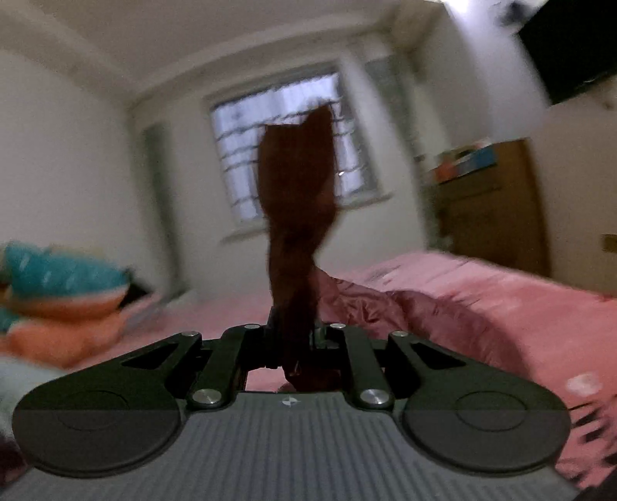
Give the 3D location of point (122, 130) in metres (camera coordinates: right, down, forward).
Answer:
(-1.780, -1.180, 2.213)

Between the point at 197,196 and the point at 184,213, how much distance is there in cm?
19.4

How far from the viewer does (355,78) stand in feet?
7.330

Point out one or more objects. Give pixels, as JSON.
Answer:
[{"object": "window", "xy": [242, 168]}]

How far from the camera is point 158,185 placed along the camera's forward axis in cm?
236.8

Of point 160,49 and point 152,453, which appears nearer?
point 152,453

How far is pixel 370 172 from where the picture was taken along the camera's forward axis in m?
2.325

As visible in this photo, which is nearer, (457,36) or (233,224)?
(457,36)

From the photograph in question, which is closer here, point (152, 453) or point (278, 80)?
point (152, 453)

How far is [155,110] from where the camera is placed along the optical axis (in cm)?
232.2

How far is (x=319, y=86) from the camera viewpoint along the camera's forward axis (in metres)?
2.408

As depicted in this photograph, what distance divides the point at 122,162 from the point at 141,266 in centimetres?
100.0

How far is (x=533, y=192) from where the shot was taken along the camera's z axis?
4.061 feet

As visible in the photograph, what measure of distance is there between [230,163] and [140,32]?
1503 millimetres

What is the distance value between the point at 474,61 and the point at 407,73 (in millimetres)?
941

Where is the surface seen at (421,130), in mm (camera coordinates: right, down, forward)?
(1012, -1041, 2195)

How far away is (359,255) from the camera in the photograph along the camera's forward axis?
2.367 metres

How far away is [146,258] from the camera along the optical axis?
231.1 centimetres
